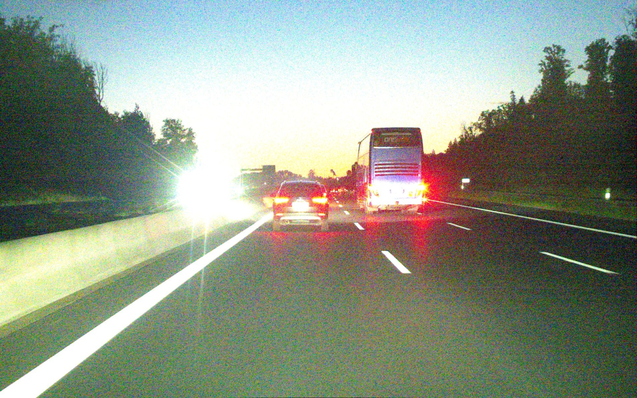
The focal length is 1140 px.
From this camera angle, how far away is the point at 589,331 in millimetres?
11734

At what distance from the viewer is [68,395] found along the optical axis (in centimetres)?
800

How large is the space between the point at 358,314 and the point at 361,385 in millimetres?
4481

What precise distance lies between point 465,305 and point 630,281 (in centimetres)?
469

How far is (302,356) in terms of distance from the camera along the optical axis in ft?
33.0

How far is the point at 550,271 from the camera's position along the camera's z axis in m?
19.4

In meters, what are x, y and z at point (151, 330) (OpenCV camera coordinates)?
(-1.68, 1.37, 11.56)

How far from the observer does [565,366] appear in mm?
9315

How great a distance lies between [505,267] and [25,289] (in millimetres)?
9981

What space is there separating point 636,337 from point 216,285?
6.96m

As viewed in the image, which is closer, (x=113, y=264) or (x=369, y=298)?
(x=369, y=298)

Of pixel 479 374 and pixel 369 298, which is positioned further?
pixel 369 298

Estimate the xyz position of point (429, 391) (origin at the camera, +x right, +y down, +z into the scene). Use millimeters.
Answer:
(814, 1407, 8202)

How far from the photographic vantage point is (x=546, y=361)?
9.71 meters

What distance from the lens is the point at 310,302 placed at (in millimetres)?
14315

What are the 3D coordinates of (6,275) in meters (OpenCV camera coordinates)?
(-3.36, 0.87, 12.31)

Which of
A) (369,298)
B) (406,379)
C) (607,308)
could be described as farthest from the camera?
(369,298)

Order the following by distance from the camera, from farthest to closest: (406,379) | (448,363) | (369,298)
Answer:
1. (369,298)
2. (448,363)
3. (406,379)

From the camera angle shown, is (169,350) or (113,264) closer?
(169,350)

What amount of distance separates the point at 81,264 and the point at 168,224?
9.10 metres

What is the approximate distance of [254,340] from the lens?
1088cm

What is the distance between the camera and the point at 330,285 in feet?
53.6

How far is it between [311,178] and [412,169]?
1682 cm
